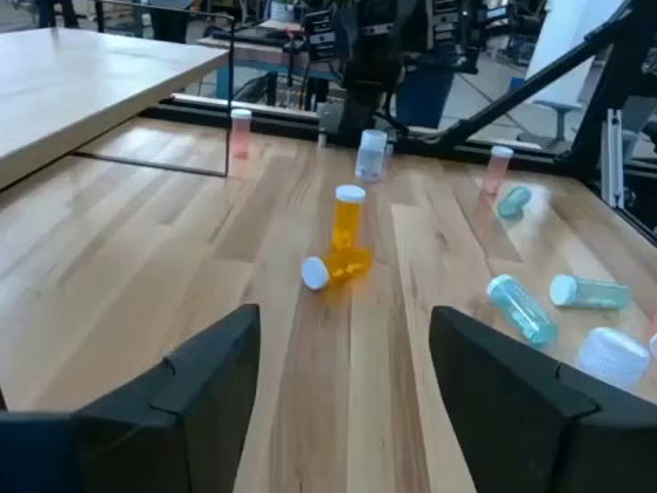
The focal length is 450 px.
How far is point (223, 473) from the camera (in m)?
0.075
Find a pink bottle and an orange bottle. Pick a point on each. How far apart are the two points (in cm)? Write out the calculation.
Pink bottle: at (500, 152), depth ~ 59.0 cm
Orange bottle: at (327, 271), depth ~ 37.1 cm
Gap across the image ~ 28.0 cm
Depth gap = 59.0 - 37.1 = 21.9 cm
Total distance = sqrt(gap across the image**2 + depth gap**2) = sqrt(28.0**2 + 21.9**2) = 35.5 cm
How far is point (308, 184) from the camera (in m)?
0.573
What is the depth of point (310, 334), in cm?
32.6
